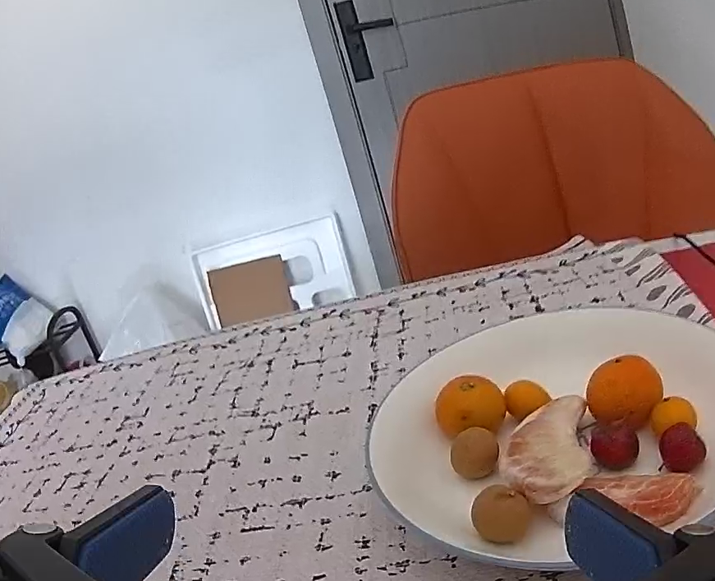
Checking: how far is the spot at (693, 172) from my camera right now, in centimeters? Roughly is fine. 73 cm
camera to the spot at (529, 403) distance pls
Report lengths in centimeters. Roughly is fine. 33 cm
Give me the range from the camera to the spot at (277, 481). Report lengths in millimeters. 358 mm
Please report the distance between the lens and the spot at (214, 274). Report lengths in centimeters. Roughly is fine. 185 cm
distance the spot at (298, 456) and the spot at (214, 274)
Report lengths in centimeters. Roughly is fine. 153 cm
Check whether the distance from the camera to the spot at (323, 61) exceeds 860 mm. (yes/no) Yes
